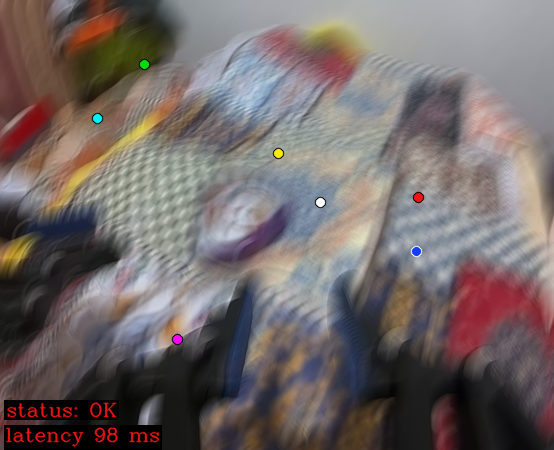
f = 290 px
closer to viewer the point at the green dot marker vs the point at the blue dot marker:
the point at the blue dot marker
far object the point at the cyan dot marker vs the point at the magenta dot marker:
the point at the cyan dot marker
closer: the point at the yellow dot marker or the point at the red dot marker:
the point at the red dot marker
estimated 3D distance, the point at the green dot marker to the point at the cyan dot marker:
0.812 m
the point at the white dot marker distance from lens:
0.313 m
